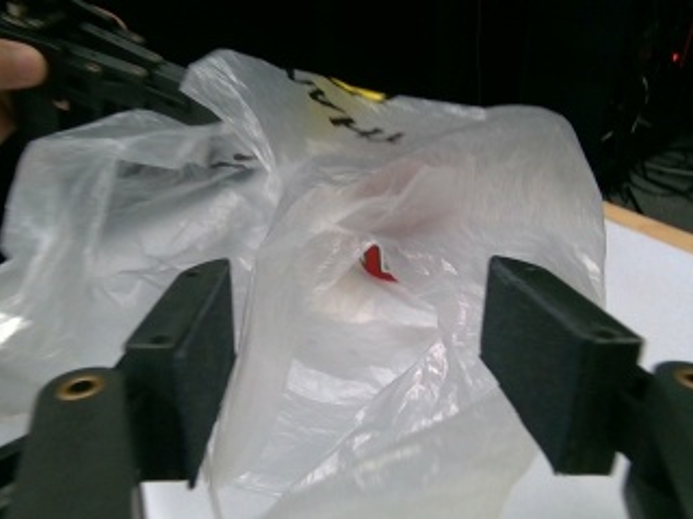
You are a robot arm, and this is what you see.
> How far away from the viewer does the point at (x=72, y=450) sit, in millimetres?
About 52 millimetres
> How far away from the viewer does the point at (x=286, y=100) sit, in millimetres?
About 259 millimetres
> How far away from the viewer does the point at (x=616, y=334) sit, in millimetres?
About 73 millimetres
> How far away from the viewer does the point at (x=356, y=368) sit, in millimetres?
About 297 millimetres
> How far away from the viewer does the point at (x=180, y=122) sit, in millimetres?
About 256 millimetres
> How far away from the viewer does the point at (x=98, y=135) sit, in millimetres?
About 241 millimetres
